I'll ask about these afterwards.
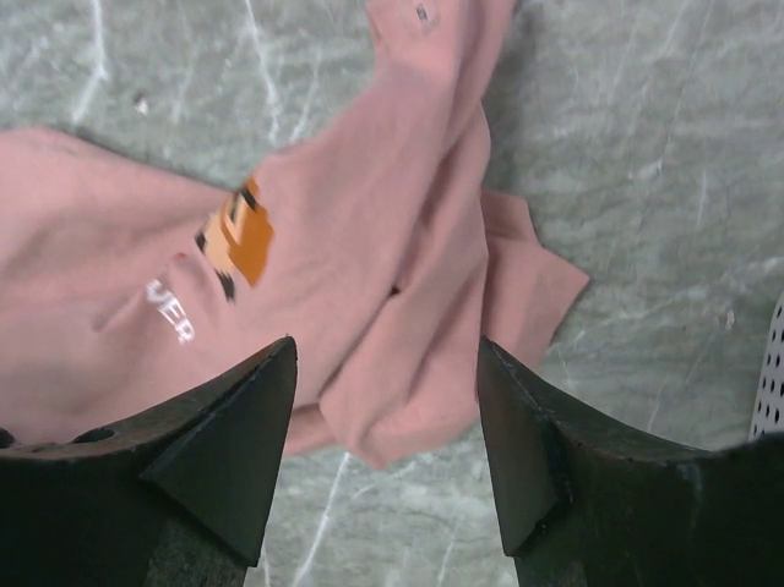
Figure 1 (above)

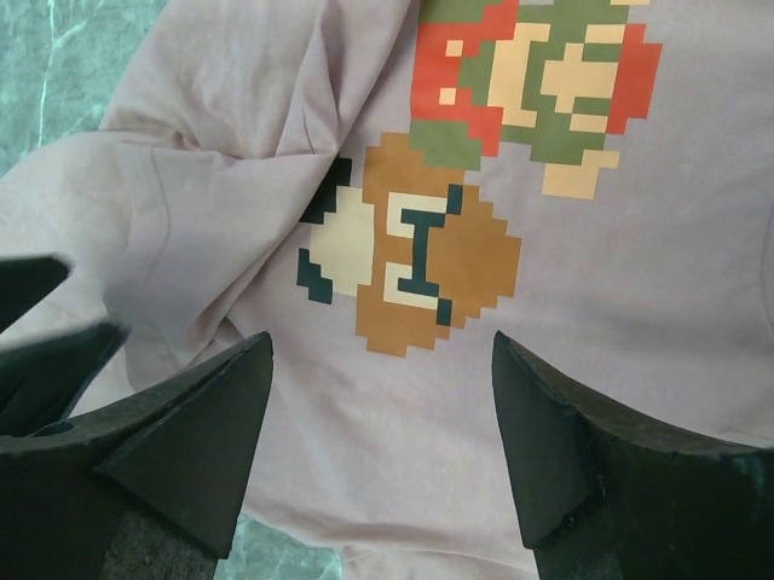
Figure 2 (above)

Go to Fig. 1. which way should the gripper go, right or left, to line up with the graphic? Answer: left
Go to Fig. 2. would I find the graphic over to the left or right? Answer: right
